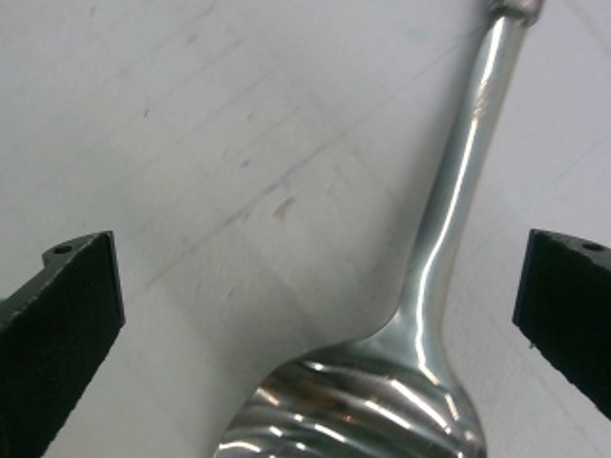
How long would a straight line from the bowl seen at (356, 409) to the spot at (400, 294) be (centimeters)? ~4.9 cm
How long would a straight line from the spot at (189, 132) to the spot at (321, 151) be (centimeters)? ~5.6 cm
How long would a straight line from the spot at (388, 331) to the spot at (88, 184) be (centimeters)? ~13.8 cm
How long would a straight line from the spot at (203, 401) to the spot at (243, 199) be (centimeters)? ~8.4 cm
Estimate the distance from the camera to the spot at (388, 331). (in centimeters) ~17.5 cm
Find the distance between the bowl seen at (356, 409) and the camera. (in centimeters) ~16.4 cm
